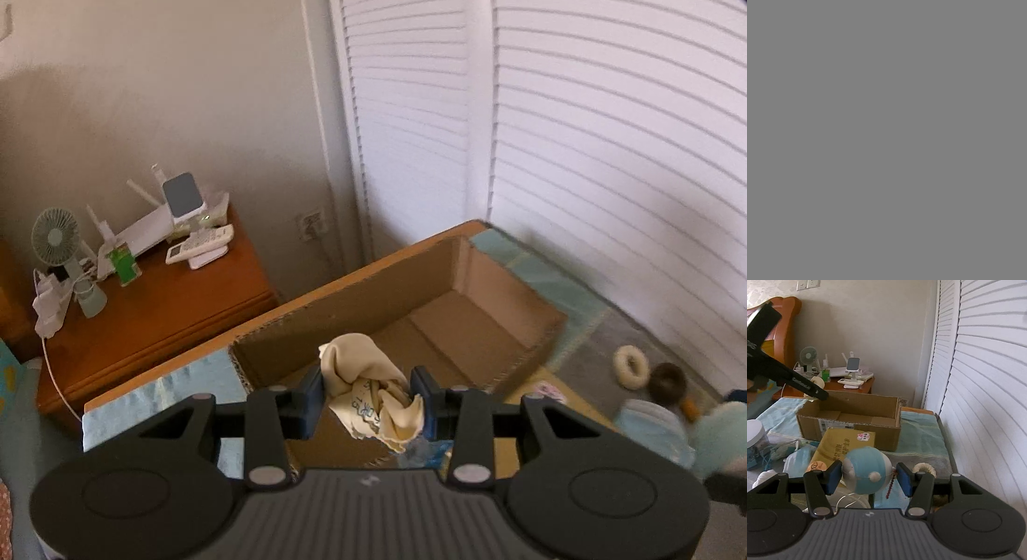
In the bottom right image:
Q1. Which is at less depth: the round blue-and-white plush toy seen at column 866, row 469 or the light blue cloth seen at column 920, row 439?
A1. The round blue-and-white plush toy

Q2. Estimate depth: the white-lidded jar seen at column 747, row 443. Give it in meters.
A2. About 0.213 m

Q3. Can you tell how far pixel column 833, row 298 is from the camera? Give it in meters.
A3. About 0.754 m

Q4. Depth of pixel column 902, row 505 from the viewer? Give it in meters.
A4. About 0.195 m

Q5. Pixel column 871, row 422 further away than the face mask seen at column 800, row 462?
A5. Yep

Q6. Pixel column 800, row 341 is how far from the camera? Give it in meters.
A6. About 0.886 m

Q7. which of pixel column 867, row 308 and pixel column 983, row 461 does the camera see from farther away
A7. Pixel column 867, row 308

